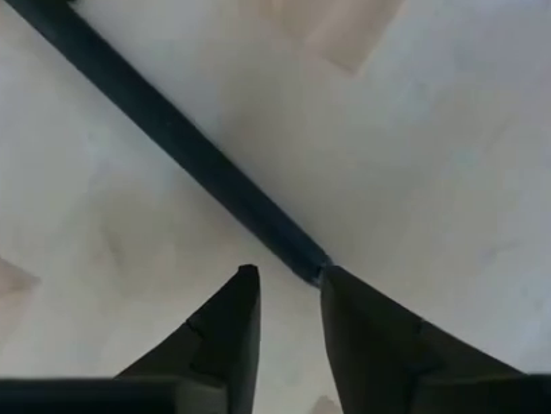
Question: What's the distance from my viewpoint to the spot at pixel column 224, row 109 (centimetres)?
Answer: 11.6 cm

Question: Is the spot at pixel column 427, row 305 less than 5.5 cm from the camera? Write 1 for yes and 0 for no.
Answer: 0

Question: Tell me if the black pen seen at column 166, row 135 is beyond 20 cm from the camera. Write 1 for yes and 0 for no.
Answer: 0

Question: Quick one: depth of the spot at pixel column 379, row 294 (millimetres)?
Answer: 90 mm

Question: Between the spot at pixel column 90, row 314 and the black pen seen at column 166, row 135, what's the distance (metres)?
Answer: 0.056 m

